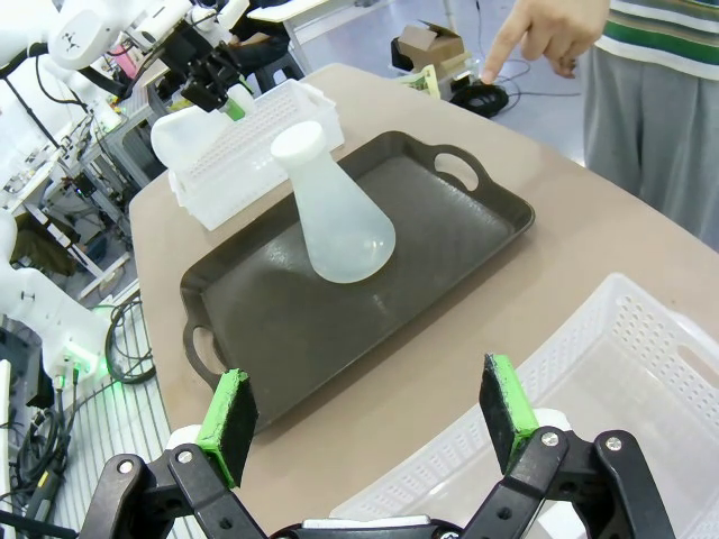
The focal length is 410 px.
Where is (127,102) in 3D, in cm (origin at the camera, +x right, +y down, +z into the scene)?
(-152.1, -116.2, 217.9)

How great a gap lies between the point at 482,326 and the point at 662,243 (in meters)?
0.225

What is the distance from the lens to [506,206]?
1.422ft

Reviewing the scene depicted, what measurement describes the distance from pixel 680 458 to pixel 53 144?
3.004 meters

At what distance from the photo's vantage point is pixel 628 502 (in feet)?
0.215

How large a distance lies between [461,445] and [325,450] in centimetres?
13.5

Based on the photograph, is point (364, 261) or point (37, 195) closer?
point (364, 261)

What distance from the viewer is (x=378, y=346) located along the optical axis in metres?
0.398

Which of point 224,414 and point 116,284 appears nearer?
point 224,414

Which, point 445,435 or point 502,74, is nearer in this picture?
point 445,435

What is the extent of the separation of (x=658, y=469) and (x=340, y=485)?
27.6 cm

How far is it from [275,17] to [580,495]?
1949mm

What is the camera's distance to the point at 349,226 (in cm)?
40.2

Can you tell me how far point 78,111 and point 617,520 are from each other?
3108mm

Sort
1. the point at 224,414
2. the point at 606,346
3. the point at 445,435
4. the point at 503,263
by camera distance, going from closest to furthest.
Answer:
the point at 224,414
the point at 445,435
the point at 606,346
the point at 503,263

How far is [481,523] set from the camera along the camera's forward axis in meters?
0.066

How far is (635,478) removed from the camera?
0.071 meters

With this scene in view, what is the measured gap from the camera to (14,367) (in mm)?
2100

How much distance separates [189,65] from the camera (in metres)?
0.470

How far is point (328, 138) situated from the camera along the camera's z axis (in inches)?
24.64

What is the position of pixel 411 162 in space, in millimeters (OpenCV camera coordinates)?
(73, -167, 556)

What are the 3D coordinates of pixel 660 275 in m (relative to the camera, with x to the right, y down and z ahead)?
(0.303, -0.005, 0.333)

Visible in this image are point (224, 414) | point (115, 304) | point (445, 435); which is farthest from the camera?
point (115, 304)
